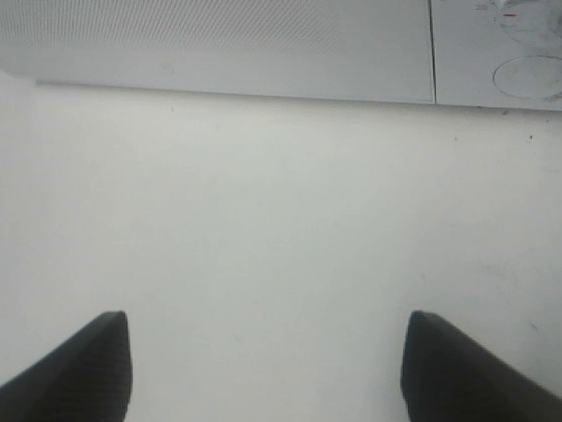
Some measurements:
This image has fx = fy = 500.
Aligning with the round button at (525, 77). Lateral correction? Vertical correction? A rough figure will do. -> Move 5 inches to the right and 2 inches up.
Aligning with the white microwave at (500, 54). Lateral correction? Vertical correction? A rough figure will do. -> Move 4 inches to the right and 2 inches up.
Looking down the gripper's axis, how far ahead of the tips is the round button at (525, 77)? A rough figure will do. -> Close to 6 inches.
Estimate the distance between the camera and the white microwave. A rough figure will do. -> Depth: 9 inches.
